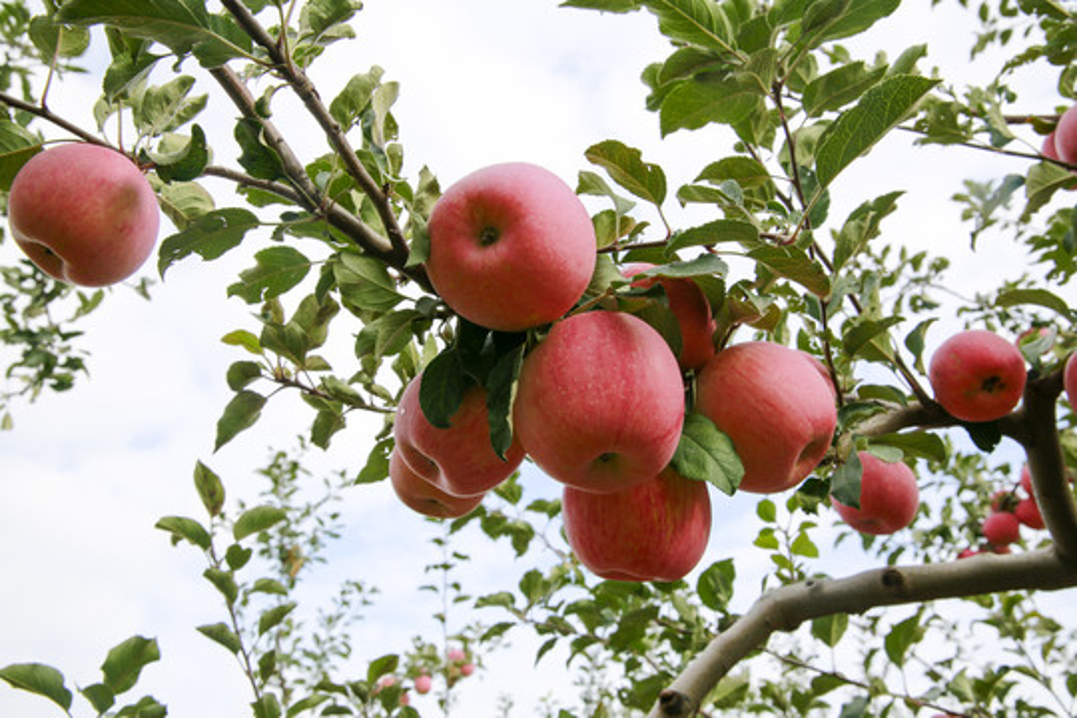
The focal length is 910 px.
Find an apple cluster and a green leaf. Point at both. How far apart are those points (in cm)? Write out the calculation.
Apple cluster: pixel (597, 383), depth: about 42.1 cm
Green leaf: pixel (503, 397), depth: about 43.4 cm
Difference across the image: about 4.4 cm
Depth difference = 43.4 - 42.1 = 1.3 cm
Straight-line distance = sqrt(difference across the image^2 + depth difference^2) = sqrt(4.4^2 + 1.3^2) = 4.6 cm
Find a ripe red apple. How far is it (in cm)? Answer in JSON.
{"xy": [601, 401], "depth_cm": 42.1}
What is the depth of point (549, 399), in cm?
42.4
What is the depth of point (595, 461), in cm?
44.3
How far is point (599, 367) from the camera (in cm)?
42.3
